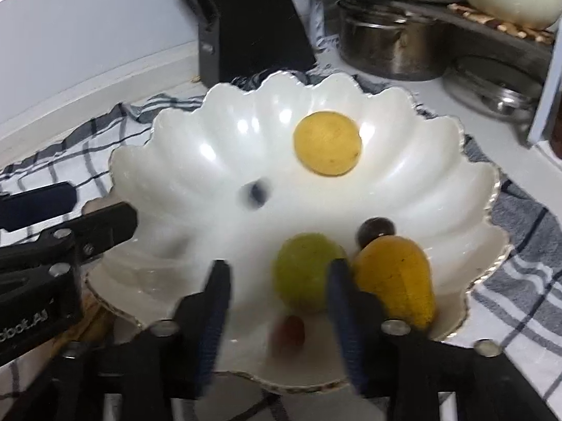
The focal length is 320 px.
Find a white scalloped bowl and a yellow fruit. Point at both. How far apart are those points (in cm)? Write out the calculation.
White scalloped bowl: pixel (186, 181), depth ≈ 27.8 cm
Yellow fruit: pixel (326, 138), depth ≈ 25.2 cm
Difference in the image plane ≈ 12.6 cm
Depth difference = 27.8 - 25.2 = 2.6 cm
Straight-line distance = √(difference in the image plane² + depth difference²) = √(12.6² + 2.6²) = 12.9 cm
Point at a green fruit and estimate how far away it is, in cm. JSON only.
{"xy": [304, 258], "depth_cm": 17.4}
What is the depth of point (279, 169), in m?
0.297
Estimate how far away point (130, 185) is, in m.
0.234
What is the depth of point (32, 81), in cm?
36.4
